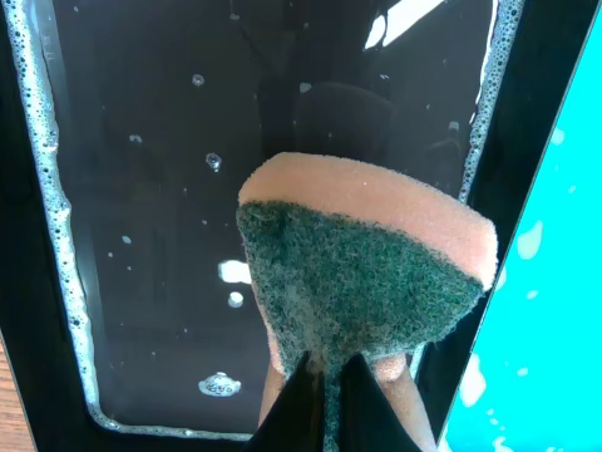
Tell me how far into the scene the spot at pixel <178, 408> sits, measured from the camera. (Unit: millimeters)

Approximately 232 millimeters.

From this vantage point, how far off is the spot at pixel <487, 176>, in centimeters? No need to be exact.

Approximately 15 centimeters.

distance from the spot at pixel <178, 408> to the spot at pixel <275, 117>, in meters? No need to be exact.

Approximately 0.17 meters.

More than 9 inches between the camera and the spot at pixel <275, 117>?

No.

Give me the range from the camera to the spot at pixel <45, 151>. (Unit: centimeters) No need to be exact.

Approximately 16 centimeters.

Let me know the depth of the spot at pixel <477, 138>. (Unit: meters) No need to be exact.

Approximately 0.15 meters.

